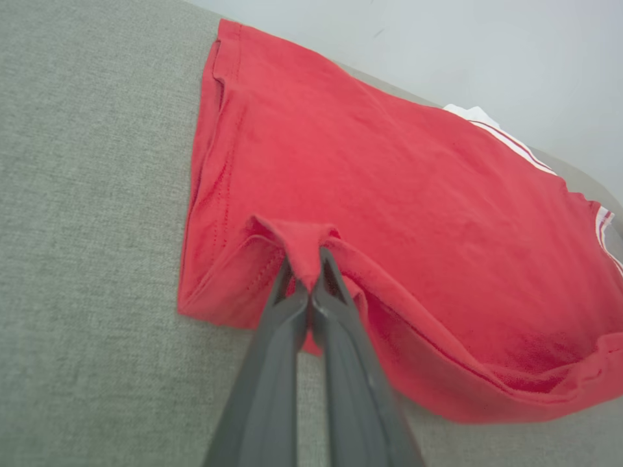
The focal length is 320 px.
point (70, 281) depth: 11.5 centimeters
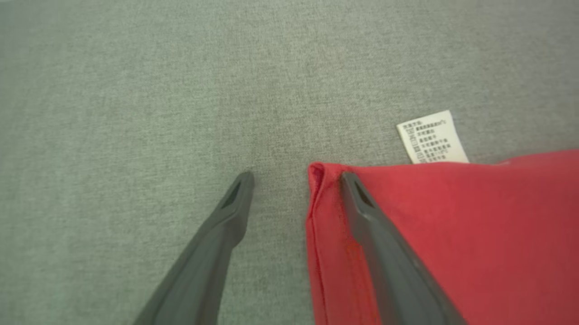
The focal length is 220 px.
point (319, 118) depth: 11.0 centimeters
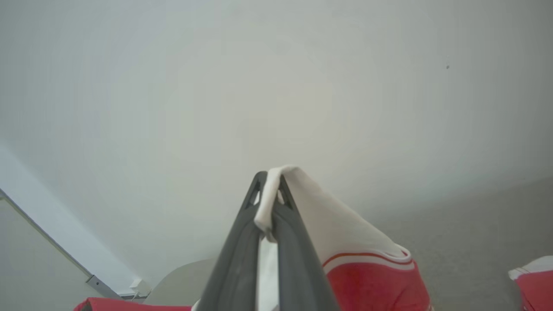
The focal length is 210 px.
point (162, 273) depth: 98.3 centimeters
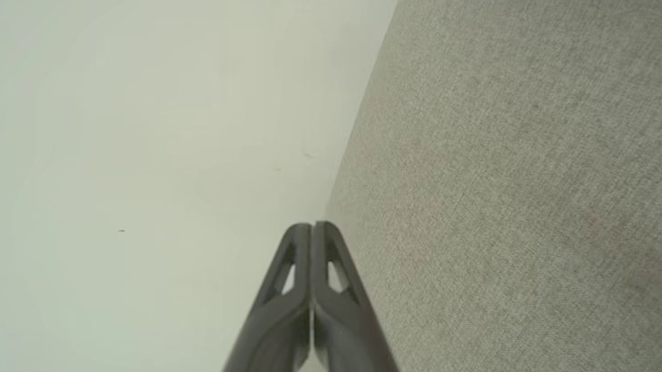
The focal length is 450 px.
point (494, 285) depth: 21.3 centimeters
